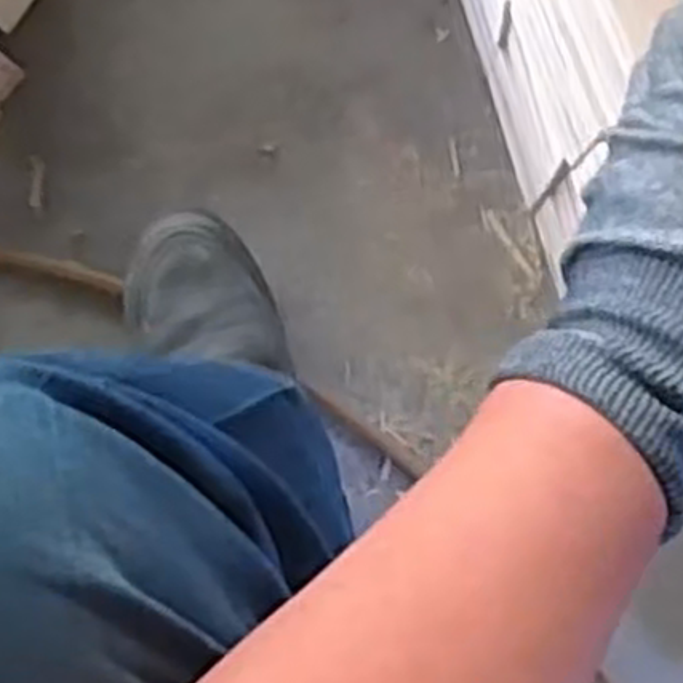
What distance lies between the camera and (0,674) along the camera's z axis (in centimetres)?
28.1

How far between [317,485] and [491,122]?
0.899 feet

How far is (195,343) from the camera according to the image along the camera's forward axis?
72.1 cm

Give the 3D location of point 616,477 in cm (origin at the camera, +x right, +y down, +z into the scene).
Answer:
(7.6, 3.8, 33.9)

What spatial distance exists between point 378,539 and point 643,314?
10.8cm

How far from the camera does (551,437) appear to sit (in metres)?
0.345

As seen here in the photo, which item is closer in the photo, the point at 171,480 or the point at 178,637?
the point at 178,637

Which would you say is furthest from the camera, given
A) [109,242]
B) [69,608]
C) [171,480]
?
[109,242]

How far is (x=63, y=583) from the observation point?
0.952 ft

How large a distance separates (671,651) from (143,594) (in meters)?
0.530

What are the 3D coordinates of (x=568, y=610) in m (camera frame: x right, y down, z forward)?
(0.059, 0.070, 0.321)

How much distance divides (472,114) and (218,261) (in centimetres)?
19.7

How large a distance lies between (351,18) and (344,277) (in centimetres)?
17.5

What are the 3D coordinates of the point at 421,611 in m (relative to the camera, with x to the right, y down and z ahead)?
(0.020, 0.067, 0.304)

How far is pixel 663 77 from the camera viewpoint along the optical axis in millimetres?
389

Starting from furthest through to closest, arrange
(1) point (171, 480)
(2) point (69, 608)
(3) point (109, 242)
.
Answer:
1. (3) point (109, 242)
2. (1) point (171, 480)
3. (2) point (69, 608)

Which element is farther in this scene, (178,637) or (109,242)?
(109,242)

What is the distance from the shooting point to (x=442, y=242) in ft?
2.564

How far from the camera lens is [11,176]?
801 millimetres

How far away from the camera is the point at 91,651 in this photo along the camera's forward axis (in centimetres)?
29.6

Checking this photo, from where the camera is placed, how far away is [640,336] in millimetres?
361

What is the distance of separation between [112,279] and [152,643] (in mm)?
510

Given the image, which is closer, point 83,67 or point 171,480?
point 171,480
